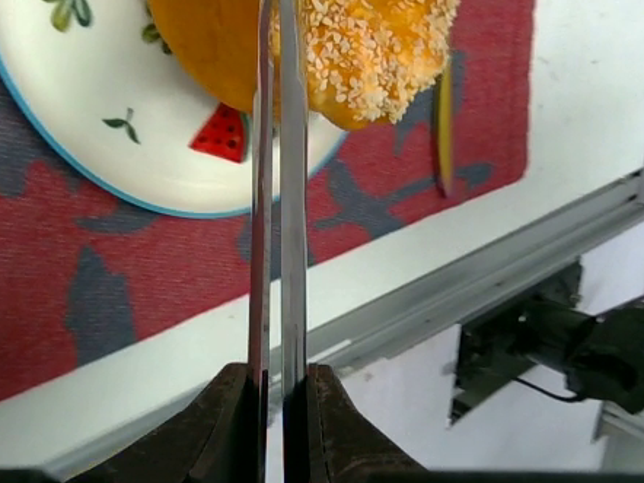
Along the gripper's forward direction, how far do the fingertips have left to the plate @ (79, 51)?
15 cm
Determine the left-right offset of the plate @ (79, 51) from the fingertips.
Left 9 cm
